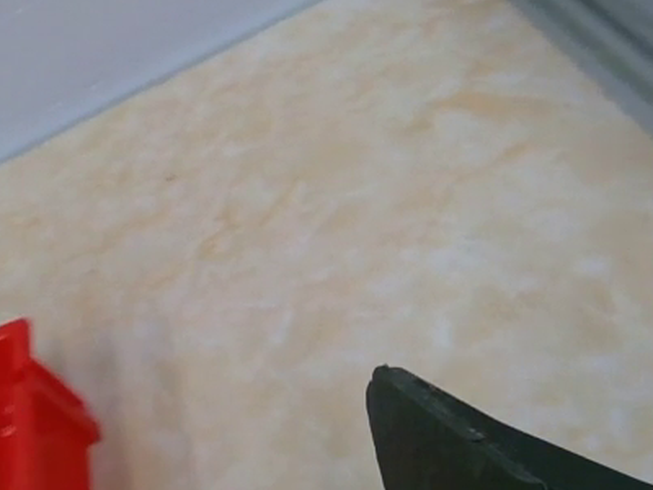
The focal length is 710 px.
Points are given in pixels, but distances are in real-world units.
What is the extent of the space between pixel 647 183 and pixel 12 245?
393mm

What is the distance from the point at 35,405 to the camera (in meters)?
0.311

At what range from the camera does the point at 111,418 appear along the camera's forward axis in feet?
1.237

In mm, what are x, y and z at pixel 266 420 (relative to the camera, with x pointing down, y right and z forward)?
(89, -31, 358)

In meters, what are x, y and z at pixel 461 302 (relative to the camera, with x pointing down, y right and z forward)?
(0.030, 0.065, 0.375)

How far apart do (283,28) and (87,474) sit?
0.355 metres

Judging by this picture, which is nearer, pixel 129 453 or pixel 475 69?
pixel 129 453

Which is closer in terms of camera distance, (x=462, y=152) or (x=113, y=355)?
(x=113, y=355)

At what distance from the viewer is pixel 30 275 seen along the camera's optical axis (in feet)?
1.499

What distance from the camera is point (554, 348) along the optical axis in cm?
35.1

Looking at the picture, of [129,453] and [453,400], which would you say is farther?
[129,453]

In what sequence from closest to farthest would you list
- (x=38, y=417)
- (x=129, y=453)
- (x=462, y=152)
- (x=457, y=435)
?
(x=457, y=435) < (x=38, y=417) < (x=129, y=453) < (x=462, y=152)

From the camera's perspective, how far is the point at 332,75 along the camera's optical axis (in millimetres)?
499

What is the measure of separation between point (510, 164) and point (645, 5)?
154 mm

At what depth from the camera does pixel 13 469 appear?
11.05 inches

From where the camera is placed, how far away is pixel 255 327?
0.392m

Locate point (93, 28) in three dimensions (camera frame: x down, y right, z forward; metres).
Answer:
(-0.167, -0.178, 0.526)

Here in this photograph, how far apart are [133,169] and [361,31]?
0.617ft

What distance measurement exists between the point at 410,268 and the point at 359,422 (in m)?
0.090

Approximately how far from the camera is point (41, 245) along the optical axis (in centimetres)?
47.1

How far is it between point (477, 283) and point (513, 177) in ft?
0.229

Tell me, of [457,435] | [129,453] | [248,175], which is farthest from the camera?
[248,175]

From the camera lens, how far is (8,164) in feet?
1.756
